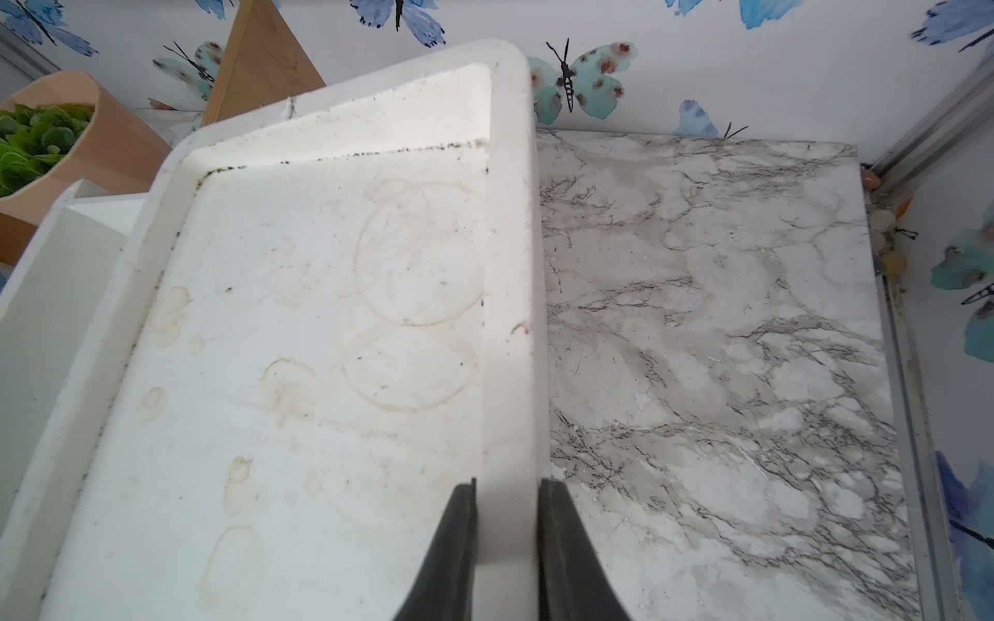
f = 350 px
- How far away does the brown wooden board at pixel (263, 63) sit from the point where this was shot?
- about 24.3 centimeters
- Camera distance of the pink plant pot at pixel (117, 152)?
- about 28.2 centimeters
